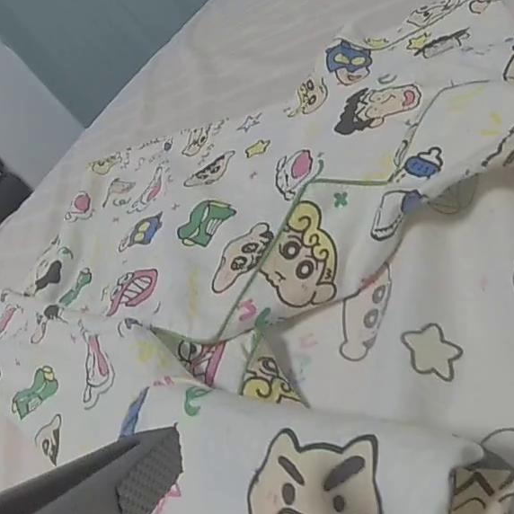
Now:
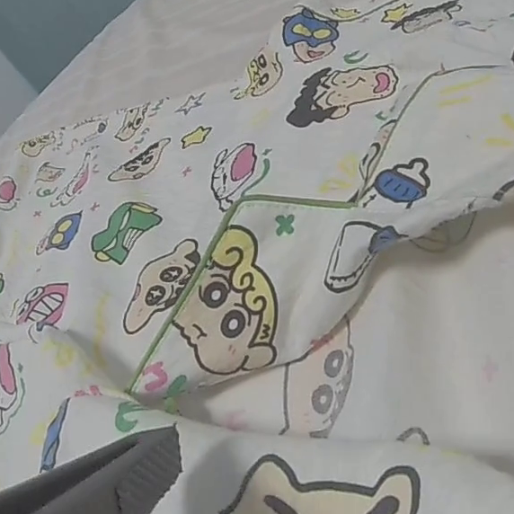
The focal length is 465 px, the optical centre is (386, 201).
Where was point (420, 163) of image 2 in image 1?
[436, 150]
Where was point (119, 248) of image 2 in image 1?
[202, 234]
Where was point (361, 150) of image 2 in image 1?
[394, 147]
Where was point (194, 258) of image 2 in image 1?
[268, 235]
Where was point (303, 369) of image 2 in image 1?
[356, 301]
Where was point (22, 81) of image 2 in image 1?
[66, 113]
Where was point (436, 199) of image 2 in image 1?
[446, 171]
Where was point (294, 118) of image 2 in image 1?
[340, 128]
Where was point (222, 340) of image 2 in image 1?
[297, 281]
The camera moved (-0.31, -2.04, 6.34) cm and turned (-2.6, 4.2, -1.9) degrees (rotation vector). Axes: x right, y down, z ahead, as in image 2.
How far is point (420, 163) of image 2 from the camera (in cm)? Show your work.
Match in image 1: (436, 150)
Lens distortion: small
Without the rotation = (436, 150) rotated by (2.6, -4.2, 1.9) degrees = (404, 130)
Parallax in y = 130 − 163 = -33 px
Pixels from centre = 130 − 201 = -71 px
Depth = (focal length × move down − pixels from centre × move ahead) ÷ parallax = (465 × (-2.04) − (-71) × 6.34) ÷ (-33) = (-948.6 − (-450.14)) ÷ (-33) = -498.46 ÷ (-33) = 15.1 cm
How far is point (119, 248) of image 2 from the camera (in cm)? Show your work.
Match in image 1: (202, 234)
Lens distortion: too large to triangulate
Estimated depth ≈ 23.0 cm
